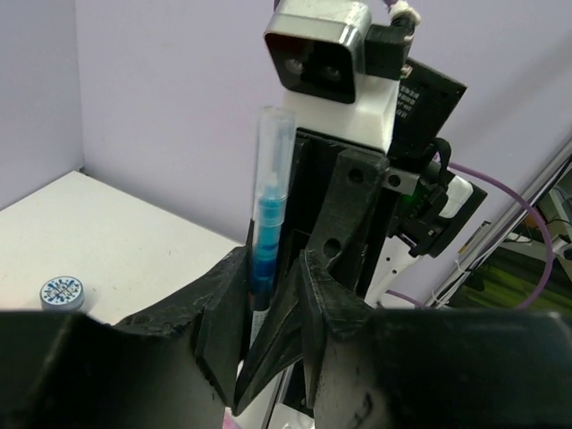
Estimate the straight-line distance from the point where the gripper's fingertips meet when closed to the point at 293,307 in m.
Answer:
0.024

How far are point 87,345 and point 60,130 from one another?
0.981 meters

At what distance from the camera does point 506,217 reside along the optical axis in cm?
70.0

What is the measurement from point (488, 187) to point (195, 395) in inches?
30.06

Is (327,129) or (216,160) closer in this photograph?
(327,129)

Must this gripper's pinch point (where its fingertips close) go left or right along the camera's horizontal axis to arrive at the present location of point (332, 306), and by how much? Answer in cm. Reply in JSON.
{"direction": "right", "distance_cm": 1.7}

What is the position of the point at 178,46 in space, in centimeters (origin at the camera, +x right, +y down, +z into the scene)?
(-22.6, -35.9, 73.0)

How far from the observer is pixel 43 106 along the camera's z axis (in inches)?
30.16

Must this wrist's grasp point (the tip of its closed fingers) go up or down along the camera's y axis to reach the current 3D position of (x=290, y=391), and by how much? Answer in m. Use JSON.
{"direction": "down", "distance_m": 0.304}

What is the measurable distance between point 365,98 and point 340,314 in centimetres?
12.2

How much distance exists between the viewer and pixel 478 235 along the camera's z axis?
0.750 metres

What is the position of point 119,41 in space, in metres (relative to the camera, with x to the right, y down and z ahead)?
(-0.363, -0.383, 0.756)

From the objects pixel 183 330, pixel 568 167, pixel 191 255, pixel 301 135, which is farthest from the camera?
pixel 191 255

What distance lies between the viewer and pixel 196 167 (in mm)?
881

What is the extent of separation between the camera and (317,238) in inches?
6.30

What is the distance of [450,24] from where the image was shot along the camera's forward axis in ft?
1.866

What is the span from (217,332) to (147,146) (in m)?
0.889

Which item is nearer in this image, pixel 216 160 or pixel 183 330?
pixel 183 330

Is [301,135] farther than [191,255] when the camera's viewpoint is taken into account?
No

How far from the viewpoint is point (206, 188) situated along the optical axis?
35.69 inches

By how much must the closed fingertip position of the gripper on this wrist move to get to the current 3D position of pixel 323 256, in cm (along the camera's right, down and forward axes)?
(2.3, 0.1, 0.9)

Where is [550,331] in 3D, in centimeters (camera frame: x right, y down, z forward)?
(2.5, 1.1, 3.3)

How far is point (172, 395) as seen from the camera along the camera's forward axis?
0.062 m

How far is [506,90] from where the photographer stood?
0.594 metres

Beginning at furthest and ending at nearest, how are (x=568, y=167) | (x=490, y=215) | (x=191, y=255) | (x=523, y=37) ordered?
(x=191, y=255)
(x=490, y=215)
(x=568, y=167)
(x=523, y=37)

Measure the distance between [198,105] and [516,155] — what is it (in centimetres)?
65.5

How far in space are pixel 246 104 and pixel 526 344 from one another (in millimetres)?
779
